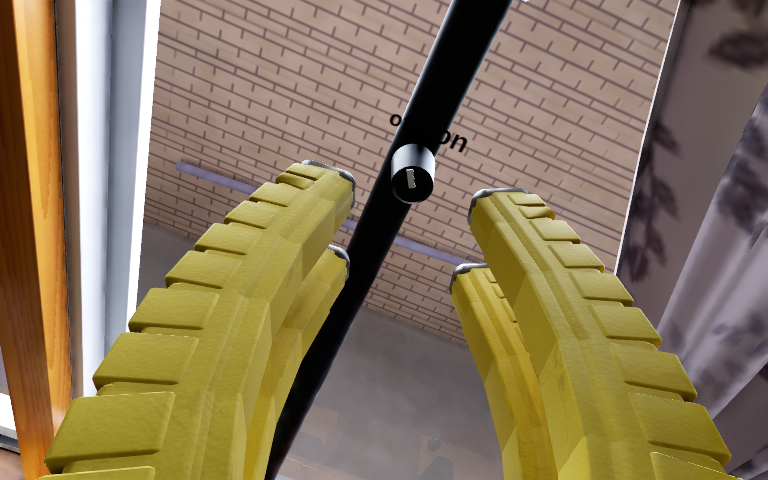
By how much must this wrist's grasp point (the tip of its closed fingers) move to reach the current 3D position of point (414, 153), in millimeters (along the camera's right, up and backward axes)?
(3, 30, -2)

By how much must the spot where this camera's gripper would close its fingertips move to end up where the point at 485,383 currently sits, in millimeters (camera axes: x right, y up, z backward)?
(22, -41, 20)

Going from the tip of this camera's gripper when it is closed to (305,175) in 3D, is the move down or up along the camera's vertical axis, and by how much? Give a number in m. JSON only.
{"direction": "up", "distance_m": 0.020}

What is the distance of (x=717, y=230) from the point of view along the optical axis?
33.2 cm

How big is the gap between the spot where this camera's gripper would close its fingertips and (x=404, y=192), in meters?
0.02

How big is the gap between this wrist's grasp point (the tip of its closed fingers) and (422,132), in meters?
0.04

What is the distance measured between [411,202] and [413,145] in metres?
0.02

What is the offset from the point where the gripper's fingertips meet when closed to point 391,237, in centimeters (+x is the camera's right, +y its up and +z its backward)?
(-0.4, 0.2, -4.0)

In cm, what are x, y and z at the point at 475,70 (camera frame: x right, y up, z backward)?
(3.1, 5.7, -14.7)

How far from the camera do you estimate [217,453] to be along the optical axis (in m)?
0.06

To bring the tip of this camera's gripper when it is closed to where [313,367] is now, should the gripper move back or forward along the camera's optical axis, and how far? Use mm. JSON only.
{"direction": "forward", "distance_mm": 88}

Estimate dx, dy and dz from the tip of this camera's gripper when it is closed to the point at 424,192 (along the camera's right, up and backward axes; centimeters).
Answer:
(0.6, 1.6, 0.2)

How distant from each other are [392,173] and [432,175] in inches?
0.53

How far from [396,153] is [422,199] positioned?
0.068ft

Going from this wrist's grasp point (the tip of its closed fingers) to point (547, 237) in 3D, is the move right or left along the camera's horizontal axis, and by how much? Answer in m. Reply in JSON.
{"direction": "right", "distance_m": 0.035}

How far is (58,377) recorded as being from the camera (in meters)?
0.75

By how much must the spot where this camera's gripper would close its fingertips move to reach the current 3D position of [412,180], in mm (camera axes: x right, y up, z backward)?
(2, 20, 5)

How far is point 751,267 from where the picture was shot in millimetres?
343

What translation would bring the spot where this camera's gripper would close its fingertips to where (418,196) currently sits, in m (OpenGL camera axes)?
(0.004, 0.015, 0.001)

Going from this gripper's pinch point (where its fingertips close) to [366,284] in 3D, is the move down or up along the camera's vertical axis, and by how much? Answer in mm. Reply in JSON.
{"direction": "down", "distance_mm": 20}
